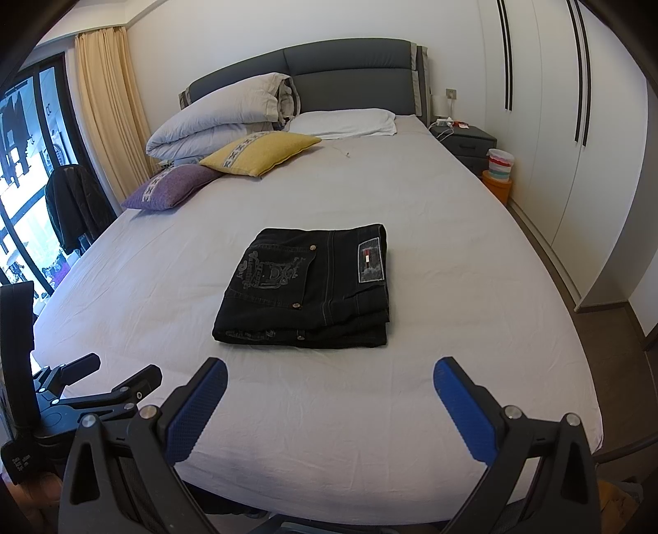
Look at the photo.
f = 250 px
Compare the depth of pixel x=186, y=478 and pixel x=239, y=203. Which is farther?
Pixel x=239, y=203
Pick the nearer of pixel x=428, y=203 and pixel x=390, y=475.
Pixel x=390, y=475
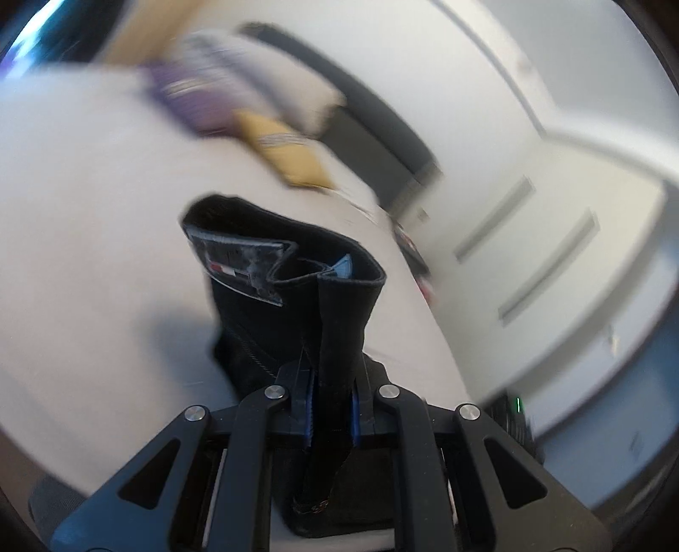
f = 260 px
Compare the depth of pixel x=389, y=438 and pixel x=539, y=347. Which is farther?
Pixel x=539, y=347
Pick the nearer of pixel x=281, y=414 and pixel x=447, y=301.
Pixel x=281, y=414
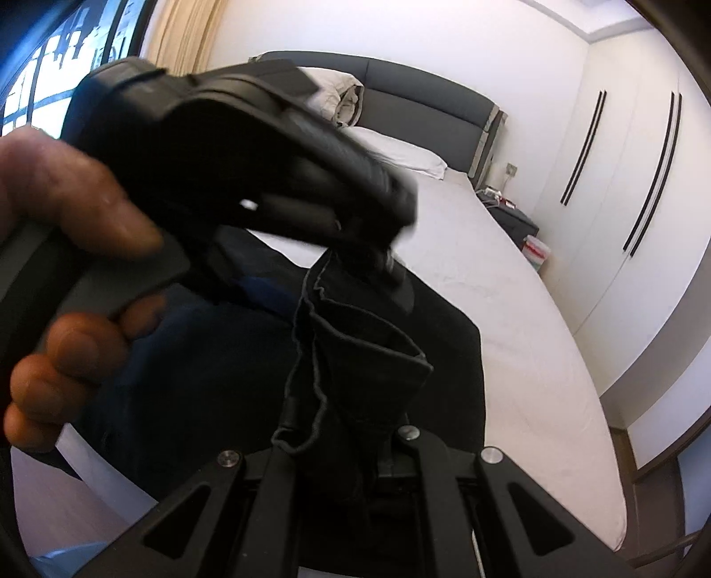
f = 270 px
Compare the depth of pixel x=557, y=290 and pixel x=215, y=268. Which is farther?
Pixel x=557, y=290
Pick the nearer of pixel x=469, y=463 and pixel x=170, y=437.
Pixel x=469, y=463
